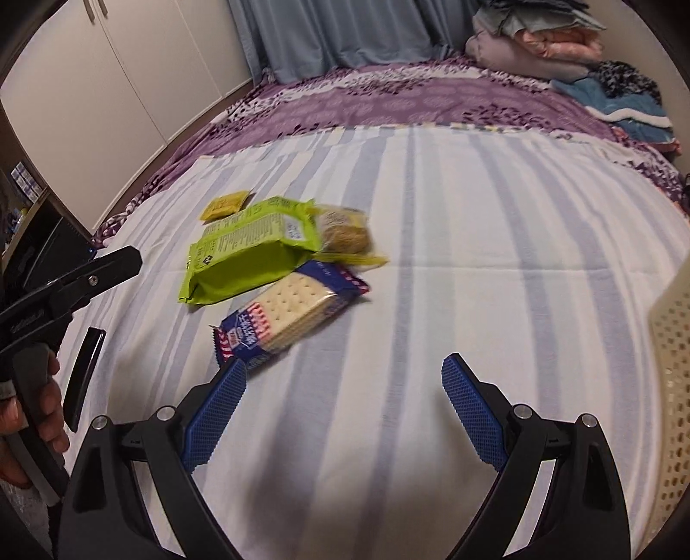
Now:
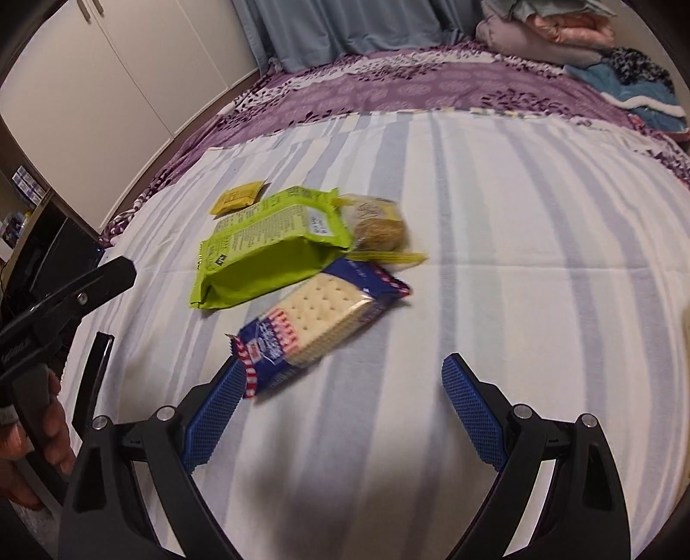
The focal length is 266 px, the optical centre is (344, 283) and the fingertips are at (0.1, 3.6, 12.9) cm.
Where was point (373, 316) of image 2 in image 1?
[337, 309]
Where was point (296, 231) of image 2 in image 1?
[274, 236]
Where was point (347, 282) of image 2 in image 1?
[315, 280]
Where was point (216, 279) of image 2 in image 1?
[203, 277]
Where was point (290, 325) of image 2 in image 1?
[264, 316]
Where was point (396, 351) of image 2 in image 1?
[356, 340]
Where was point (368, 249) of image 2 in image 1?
[334, 251]
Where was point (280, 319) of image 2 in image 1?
[256, 311]
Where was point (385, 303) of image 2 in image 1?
[347, 299]
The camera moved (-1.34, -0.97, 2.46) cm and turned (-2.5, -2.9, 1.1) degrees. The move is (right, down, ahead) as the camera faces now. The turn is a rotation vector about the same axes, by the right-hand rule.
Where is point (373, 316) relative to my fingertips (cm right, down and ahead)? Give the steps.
Match in image 1: (337, 309)
Lens distortion: small
With the camera's turn undone = (337, 309) rotated by (2.5, 2.9, -1.1) degrees = (351, 297)
Parallax in x = 351 - 373 = -22 px
Pixels from centre = 351 - 344 = 7 px
Depth = (focal length * move right - pixels from centre * move ahead) / parallax = (266 * (-1.34) - 7 * 2.46) / (-22) = (-356.44 - 17.22) / (-22) = -373.66 / (-22) = 17.0 cm
Right of the camera = (x - centre x) * depth / focal length = (373 - 344) * 17.0 / 266 = 1.9 cm
Down from the camera = (y - centre y) * depth / focal length = (316 - 283) * 17.0 / 266 = 2.1 cm
From the fingertips = (right, down, depth) - fingertips = (1.9, 2.1, 17.0) - (0.1, 3.6, 12.9) = (1.8, -1.5, 4.1) cm
Would closing now pinch that exact spot? no
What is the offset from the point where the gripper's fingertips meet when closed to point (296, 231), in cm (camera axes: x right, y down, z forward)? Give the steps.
Match in image 1: (274, 236)
Lens distortion: small
With the camera's turn undone = (274, 236) rotated by (2.5, 2.9, -1.1) degrees = (287, 226)
Parallax in x = 287 - 296 = -9 px, too small to triangulate
Estimated depth: about 18.0 cm
Right of the camera = (x - centre x) * depth / focal length = (296 - 344) * 18.0 / 266 = -3.2 cm
Down from the camera = (y - centre y) * depth / focal length = (231 - 283) * 18.0 / 266 = -3.5 cm
From the fingertips = (right, down, depth) - fingertips = (-3.2, -3.5, 18.0) - (0.1, 3.6, 12.9) = (-3.3, -7.1, 5.1) cm
Would closing now pinch that exact spot? no
